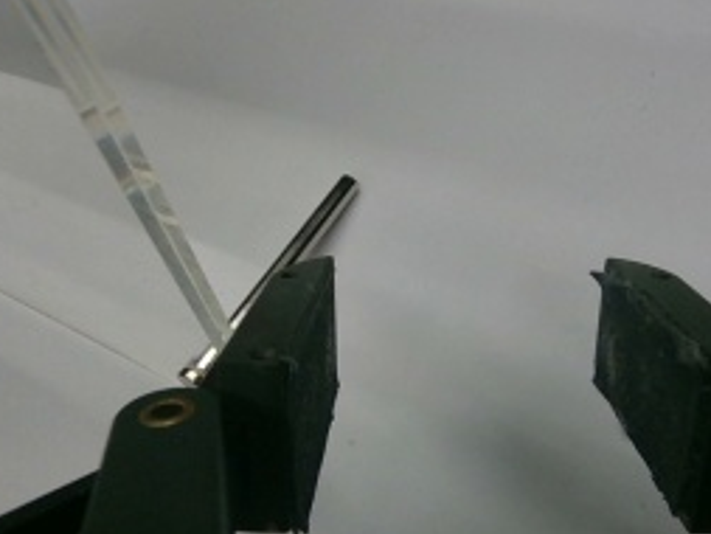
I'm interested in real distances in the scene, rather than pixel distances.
Euclidean distance the spot at pixel x=91, y=372 to the spot at pixel x=85, y=467 ... 27 mm
viewer distance to the spot at pixel x=282, y=355 ... 74 mm
camera depth of the spot at pixel x=144, y=318 ... 172 mm
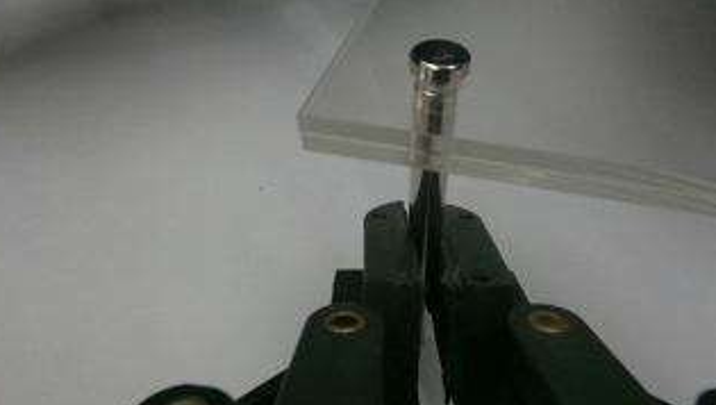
Euclidean distance the spot at pixel x=155, y=372 to the spot at pixel x=496, y=87 ... 131 mm
viewer distance to the spot at pixel x=662, y=80 ... 162 mm
camera depth of the spot at pixel x=708, y=308 ... 113 mm
